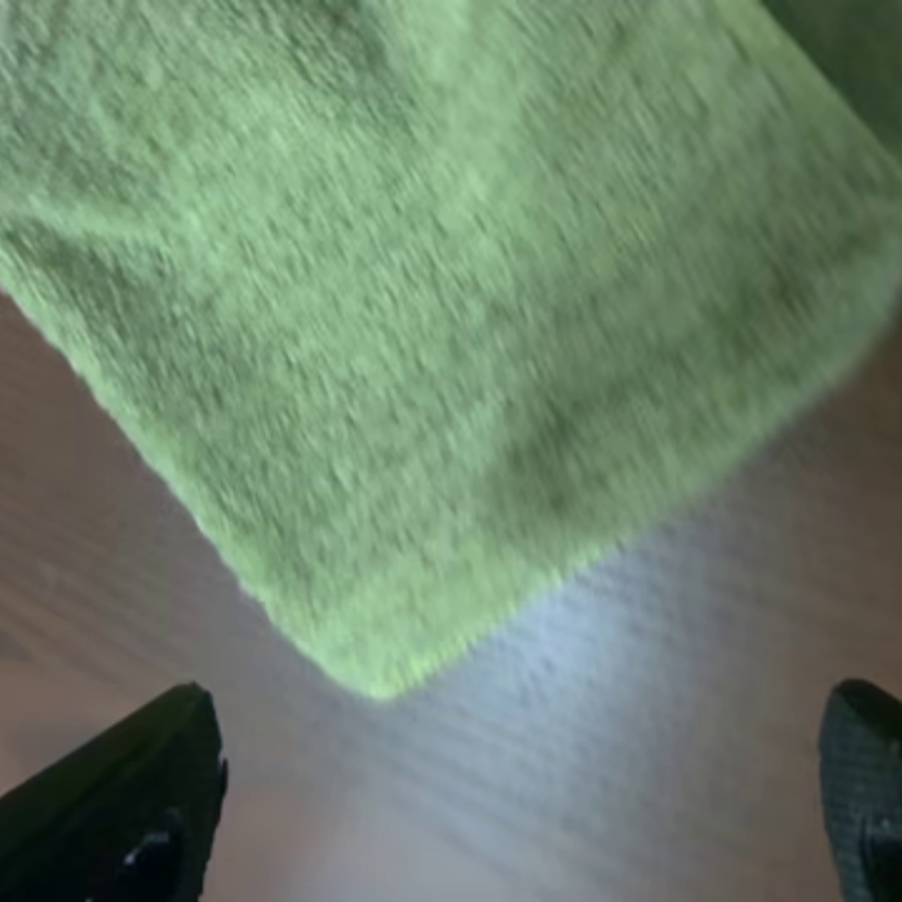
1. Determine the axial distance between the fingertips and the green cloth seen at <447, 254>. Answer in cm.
6.3
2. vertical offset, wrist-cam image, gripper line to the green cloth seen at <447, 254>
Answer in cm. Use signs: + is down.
-4.4
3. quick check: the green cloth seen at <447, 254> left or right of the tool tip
left
